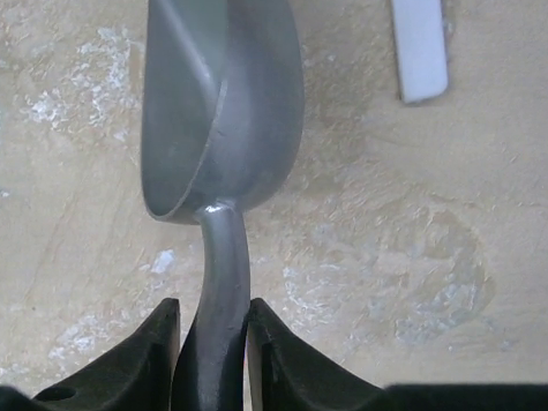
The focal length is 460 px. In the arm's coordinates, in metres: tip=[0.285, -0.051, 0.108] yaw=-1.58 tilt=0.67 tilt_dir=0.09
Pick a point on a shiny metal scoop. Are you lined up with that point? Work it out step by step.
Shiny metal scoop: at (215, 91)
Spot straight below the gripper: (213, 307)
Offset right in the image ≈ 0.001 m
Offset up in the image ≈ 0.066 m
Image right, in the arm's axes = (cos(yaw), sin(yaw)) = (cos(-1.58), sin(-1.58)) = (-0.009, -1.000)
Image up, in the arm's axes = (-sin(yaw), cos(yaw)) = (1.000, -0.009)
Move = offset right * image right + offset up * image up = 0.001 * (-0.009, -1.000) + 0.066 * (1.000, -0.009) = (0.066, -0.002) m
Goal = tip + move = (0.285, -0.051) + (0.066, -0.002) = (0.351, -0.053) m
Length of the move = sqrt(0.066^2 + (-0.002)^2) = 0.066 m
Lined up (within 0.02 m)? 0.066 >= 0.02, so no
